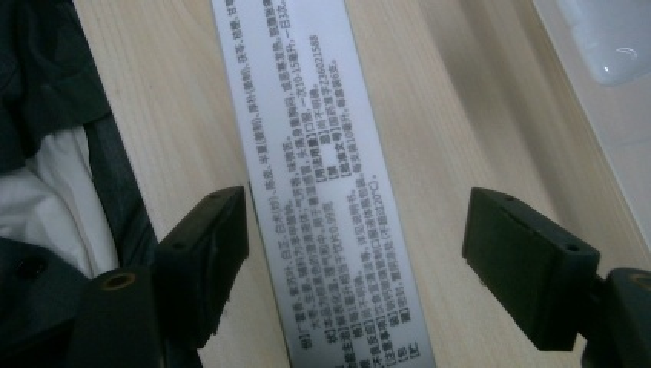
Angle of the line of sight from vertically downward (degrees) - 5 degrees
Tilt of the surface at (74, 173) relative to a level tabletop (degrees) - 17 degrees
